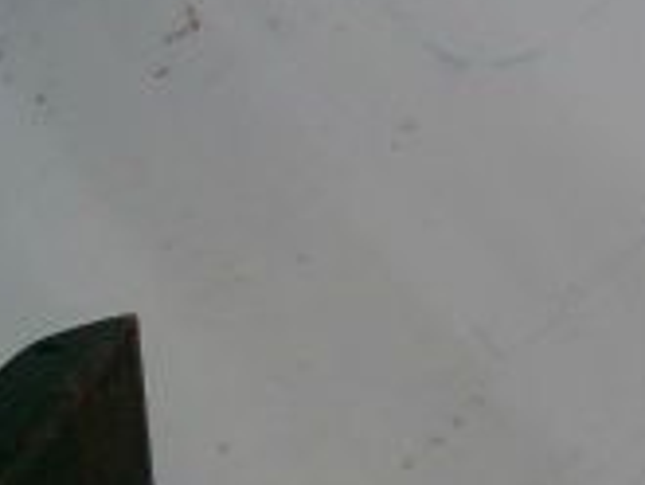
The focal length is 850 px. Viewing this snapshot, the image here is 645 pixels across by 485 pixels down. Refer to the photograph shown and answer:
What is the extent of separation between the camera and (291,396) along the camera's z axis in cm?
27.3

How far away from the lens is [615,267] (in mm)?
277

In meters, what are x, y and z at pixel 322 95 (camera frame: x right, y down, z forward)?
(0.001, -0.050, 0.300)

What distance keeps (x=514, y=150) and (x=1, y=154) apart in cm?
17.3

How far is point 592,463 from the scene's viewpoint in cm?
26.1

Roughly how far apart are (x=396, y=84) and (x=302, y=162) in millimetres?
43

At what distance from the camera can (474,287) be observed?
0.279 meters

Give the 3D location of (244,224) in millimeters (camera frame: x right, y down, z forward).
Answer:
(-25, -5, 289)

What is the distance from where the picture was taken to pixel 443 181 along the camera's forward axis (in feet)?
0.948

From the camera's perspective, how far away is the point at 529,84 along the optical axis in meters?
0.296

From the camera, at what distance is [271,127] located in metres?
0.298

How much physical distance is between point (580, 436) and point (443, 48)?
14.1cm

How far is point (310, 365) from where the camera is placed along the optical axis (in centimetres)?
27.6

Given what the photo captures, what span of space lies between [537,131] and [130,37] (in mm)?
145

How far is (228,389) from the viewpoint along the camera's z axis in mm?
275

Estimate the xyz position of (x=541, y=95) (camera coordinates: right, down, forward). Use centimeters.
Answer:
(7.7, -5.1, 29.5)

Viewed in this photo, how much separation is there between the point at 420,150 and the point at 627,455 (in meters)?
0.122
